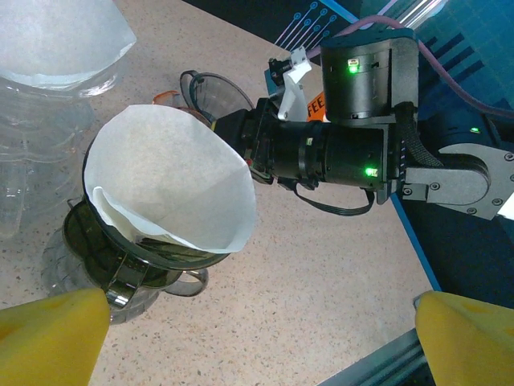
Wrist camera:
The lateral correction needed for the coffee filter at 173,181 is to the left.
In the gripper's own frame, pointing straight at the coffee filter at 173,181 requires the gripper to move down.
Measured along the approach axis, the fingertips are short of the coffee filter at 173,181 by 13.8 centimetres.
